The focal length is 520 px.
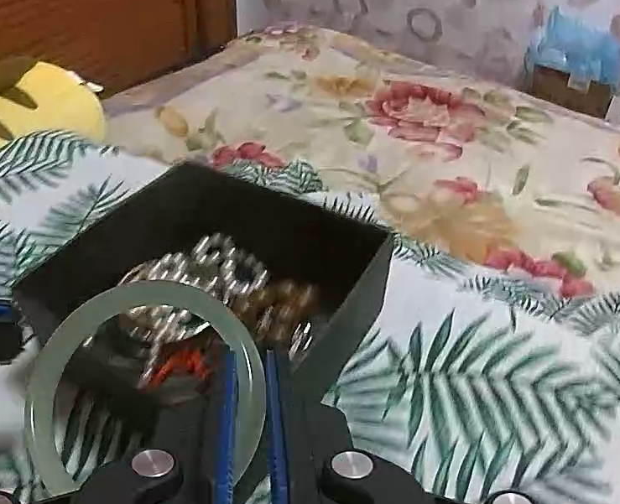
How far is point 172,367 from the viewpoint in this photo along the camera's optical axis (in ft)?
0.752

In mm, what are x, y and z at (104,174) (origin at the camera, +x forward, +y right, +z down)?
(367, -155, -59)

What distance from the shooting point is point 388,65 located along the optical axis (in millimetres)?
1286

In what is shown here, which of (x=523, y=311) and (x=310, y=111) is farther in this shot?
(x=310, y=111)

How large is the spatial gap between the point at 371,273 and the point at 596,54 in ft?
5.975

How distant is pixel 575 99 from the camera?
152.4cm

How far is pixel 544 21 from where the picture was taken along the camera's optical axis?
166.7 centimetres

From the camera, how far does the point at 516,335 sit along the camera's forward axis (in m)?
0.259

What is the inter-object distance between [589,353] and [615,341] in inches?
11.98

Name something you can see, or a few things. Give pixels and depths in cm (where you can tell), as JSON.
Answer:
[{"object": "pale green jade bangle", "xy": [61, 358]}, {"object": "floral bed", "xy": [464, 140], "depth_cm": 101.8}]

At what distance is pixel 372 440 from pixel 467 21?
1.953 metres

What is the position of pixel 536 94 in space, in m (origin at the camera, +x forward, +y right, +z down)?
(1.611, 0.795, -0.532)

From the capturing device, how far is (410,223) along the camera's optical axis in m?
0.777

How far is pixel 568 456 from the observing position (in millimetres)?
206

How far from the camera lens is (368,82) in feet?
3.938

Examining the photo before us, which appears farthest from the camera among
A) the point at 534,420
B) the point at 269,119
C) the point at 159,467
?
the point at 269,119

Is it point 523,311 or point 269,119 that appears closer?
point 523,311

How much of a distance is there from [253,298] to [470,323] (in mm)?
116
